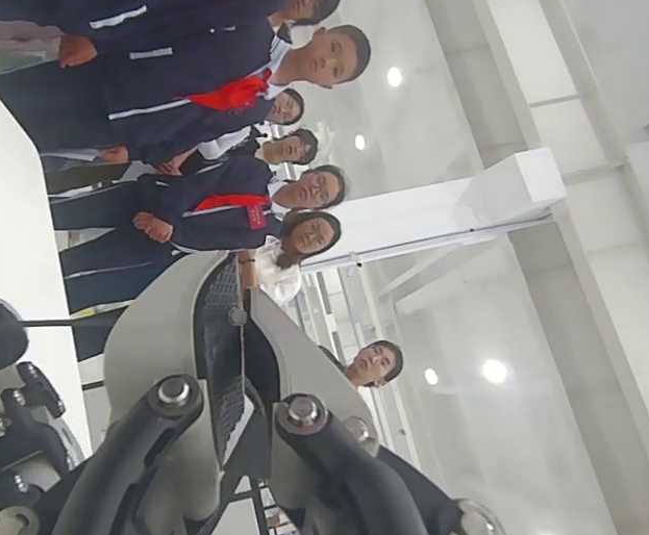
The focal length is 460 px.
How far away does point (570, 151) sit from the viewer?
2783mm

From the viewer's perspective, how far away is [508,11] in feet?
9.466

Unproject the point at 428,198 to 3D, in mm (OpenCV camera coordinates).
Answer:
(558, -412, 2923)

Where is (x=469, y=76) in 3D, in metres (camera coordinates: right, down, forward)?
(0.878, -1.253, 3.282)

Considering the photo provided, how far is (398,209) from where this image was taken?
2871 mm

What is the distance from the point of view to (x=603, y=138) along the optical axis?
283.9 centimetres

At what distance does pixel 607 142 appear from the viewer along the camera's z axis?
2.837m

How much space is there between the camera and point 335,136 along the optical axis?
4.282 meters

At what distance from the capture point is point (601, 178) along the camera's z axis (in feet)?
9.165

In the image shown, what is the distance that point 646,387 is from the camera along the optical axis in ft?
8.615

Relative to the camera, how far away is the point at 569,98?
284.8 cm

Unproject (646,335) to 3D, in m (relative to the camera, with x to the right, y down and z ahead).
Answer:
(1.492, 0.326, 2.668)
